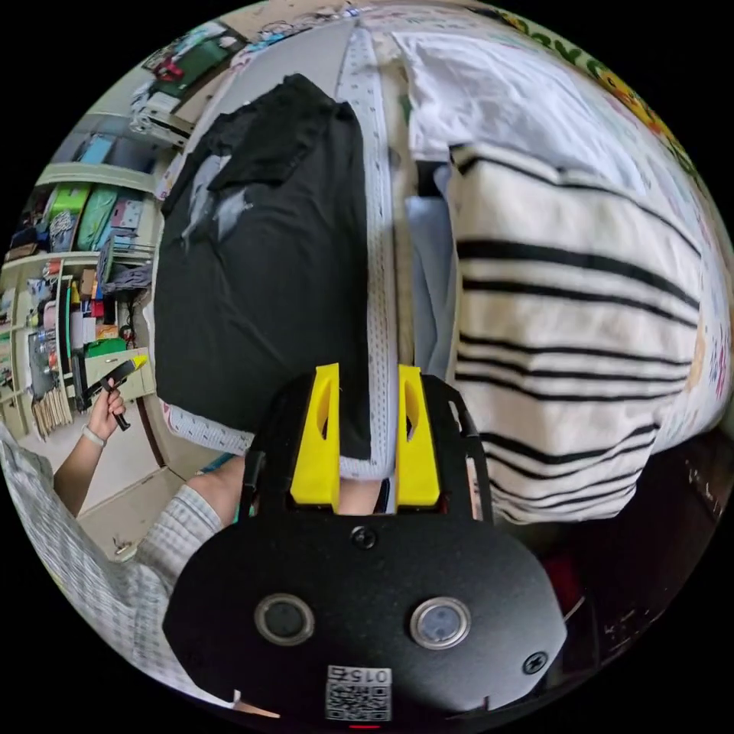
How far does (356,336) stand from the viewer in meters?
0.334

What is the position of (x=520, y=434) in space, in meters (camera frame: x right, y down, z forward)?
(0.190, 0.074, 0.224)

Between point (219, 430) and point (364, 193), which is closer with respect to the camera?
point (364, 193)

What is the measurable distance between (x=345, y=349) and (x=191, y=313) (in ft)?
1.458

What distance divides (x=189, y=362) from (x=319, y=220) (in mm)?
494

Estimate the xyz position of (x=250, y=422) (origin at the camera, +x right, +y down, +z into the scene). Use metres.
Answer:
(-0.267, 0.107, 0.442)

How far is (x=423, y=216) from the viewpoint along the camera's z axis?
9.70 inches

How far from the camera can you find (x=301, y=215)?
30.7cm

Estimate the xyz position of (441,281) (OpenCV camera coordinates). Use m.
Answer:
(0.095, -0.120, 0.255)

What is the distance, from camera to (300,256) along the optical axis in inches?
12.84

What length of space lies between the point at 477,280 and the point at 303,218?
0.308 metres

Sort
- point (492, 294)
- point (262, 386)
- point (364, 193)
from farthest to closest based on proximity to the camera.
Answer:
point (262, 386) > point (364, 193) > point (492, 294)

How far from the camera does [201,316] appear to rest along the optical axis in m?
0.426

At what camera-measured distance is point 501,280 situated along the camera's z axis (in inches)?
6.81

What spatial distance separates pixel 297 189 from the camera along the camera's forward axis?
298 mm

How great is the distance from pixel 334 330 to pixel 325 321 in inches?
0.86

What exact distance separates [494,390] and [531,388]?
44 millimetres

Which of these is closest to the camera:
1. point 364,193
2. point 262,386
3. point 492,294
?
point 492,294

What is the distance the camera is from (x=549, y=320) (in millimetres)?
164

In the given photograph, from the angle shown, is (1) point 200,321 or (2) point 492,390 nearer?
(2) point 492,390

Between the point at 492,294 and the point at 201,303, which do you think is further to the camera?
the point at 201,303

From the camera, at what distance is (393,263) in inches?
11.62

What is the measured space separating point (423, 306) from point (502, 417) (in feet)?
0.572
